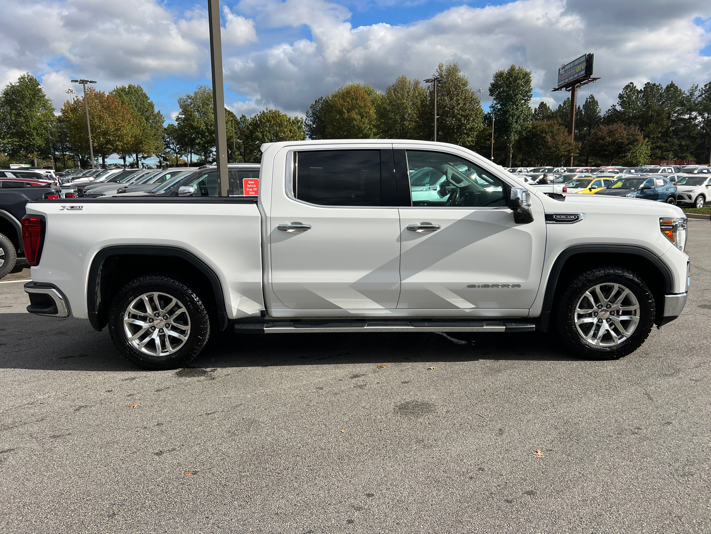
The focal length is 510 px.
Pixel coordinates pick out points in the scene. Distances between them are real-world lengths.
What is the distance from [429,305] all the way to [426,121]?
155ft

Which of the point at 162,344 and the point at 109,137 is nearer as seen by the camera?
the point at 162,344

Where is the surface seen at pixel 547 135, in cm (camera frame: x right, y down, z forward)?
(2508, -1719, 6662)

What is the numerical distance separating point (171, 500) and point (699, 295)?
23.7ft

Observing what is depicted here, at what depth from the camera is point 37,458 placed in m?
3.08

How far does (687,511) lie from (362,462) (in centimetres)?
166

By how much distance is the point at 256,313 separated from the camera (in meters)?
4.38

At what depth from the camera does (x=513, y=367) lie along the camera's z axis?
14.7ft

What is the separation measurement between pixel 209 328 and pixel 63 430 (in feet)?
4.39

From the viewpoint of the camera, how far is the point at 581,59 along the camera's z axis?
73.1 meters

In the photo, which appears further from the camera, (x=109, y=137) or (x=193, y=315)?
(x=109, y=137)

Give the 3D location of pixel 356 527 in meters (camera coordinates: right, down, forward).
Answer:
(0.00, 1.24, 2.43)

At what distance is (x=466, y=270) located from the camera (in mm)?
4316

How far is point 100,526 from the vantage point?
8.05 ft

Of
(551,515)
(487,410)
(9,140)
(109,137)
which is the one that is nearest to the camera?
(551,515)

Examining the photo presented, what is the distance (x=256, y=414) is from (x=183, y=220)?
1.69 metres

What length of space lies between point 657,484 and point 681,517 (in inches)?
11.1

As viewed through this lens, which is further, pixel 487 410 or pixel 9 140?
pixel 9 140

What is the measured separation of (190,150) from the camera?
76.6 metres

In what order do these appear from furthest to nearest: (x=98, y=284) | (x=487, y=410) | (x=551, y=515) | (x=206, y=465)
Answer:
1. (x=98, y=284)
2. (x=487, y=410)
3. (x=206, y=465)
4. (x=551, y=515)

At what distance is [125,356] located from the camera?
4449 mm

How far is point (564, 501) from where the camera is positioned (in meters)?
2.62

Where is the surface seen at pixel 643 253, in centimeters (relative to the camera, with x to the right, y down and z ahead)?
(246, -12, 436)
